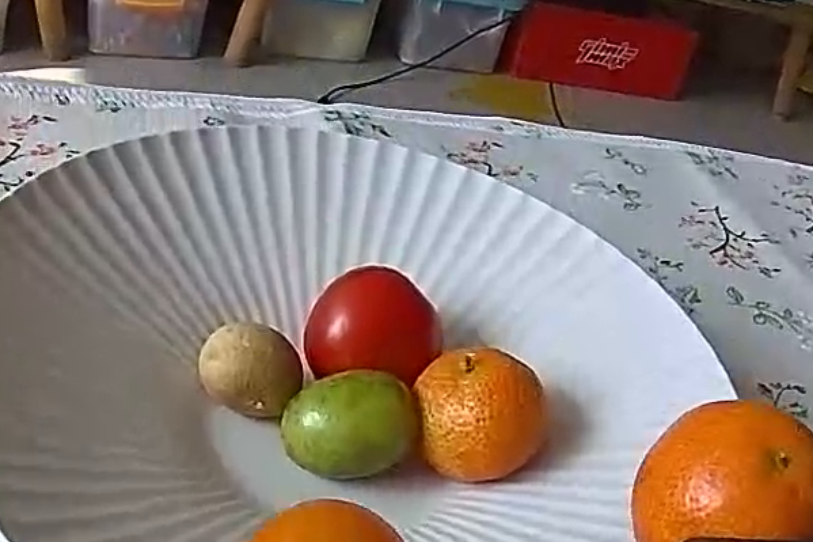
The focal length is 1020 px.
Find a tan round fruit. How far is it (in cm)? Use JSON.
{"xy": [251, 368], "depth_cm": 25.6}
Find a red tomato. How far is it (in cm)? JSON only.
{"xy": [372, 319], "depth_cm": 26.3}
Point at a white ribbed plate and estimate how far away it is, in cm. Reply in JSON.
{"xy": [71, 314], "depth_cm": 25.4}
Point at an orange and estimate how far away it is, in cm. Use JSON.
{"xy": [726, 467], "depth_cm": 17.1}
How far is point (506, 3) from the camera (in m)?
1.23
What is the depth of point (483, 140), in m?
0.44
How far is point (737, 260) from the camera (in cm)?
41.4
